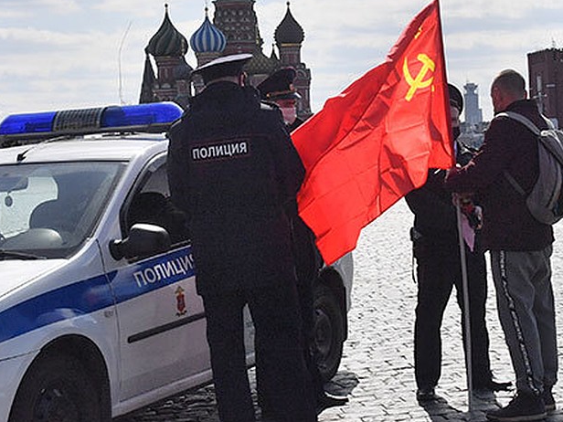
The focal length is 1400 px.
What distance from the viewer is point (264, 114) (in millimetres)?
6181

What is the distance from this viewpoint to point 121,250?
6247 millimetres

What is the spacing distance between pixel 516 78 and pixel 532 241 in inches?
33.5

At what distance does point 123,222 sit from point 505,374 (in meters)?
2.72

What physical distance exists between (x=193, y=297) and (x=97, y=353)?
880mm

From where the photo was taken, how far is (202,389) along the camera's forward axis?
26.7 feet

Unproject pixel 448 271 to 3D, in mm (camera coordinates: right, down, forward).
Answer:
(895, 325, 7530)

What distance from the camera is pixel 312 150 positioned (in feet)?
23.0

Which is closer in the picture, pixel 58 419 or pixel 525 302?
pixel 58 419

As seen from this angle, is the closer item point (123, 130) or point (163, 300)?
point (163, 300)

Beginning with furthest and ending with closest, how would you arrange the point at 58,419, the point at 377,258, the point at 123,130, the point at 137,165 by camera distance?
the point at 377,258, the point at 123,130, the point at 137,165, the point at 58,419

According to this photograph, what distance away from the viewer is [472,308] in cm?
763

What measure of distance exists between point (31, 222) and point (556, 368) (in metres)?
2.70

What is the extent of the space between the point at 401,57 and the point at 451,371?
7.02ft

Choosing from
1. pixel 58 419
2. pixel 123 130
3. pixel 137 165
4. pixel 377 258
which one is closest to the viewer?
pixel 58 419

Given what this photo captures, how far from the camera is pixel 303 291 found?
709cm

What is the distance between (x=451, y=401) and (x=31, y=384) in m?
2.60

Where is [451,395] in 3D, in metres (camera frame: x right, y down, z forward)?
(0.91, 0.99, 7.55)

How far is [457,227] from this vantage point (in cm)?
752

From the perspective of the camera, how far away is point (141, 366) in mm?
6324

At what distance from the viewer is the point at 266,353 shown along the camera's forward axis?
632cm

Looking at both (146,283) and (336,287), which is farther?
(336,287)

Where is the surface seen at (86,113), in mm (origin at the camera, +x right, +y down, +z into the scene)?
(-1224, -610, 8740)
